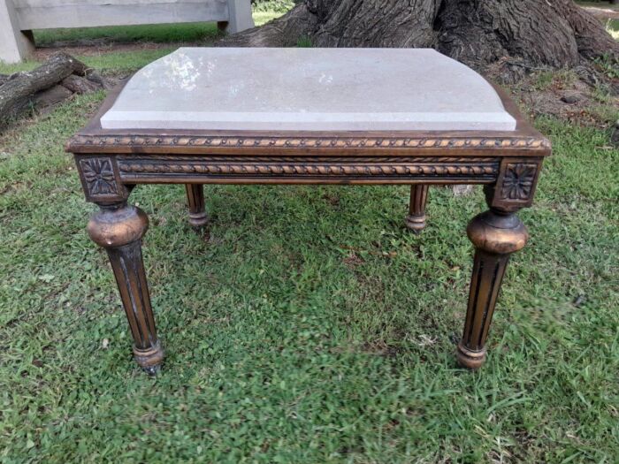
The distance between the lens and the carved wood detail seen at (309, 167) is 102 centimetres.
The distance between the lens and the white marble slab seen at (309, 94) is 108 centimetres.
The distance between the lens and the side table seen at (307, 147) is 99 centimetres.
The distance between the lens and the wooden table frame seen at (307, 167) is 102 centimetres.
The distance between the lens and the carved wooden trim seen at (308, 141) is 99 centimetres.
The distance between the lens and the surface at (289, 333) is 133 centimetres.
